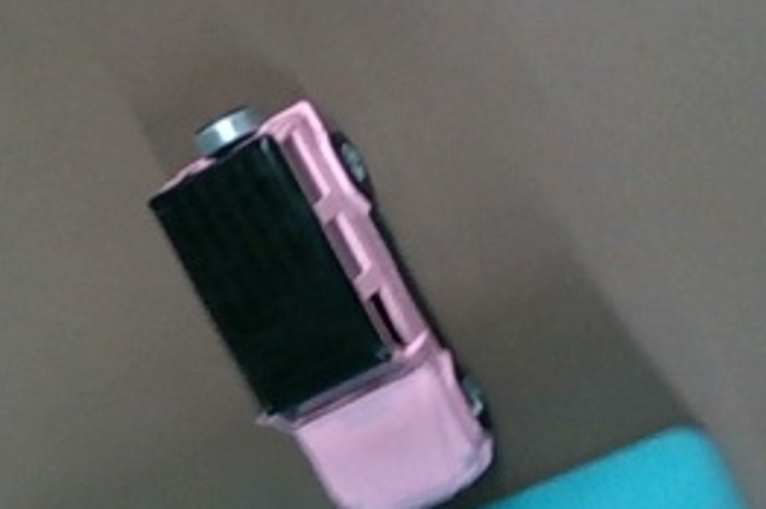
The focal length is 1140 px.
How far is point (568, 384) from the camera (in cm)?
34.9
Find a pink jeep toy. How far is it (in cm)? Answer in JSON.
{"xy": [270, 220], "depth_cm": 31.3}
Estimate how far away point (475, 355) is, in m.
0.35
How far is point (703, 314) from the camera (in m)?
0.34
